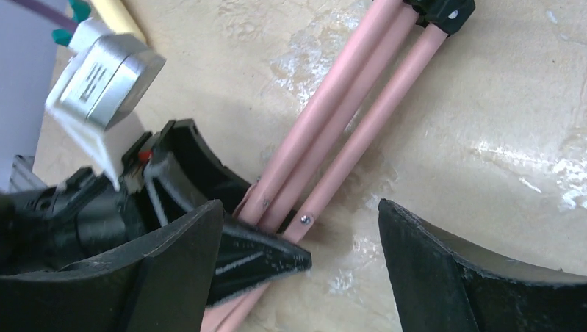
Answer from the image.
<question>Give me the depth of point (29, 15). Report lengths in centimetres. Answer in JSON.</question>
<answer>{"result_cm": 56.0}</answer>
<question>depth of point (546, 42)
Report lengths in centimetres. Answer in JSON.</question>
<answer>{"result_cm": 18.1}</answer>
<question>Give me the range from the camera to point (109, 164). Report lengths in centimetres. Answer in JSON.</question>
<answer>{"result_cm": 16.8}</answer>
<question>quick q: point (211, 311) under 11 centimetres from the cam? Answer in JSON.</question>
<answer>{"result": false}</answer>
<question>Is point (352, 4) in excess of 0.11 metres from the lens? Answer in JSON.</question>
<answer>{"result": true}</answer>
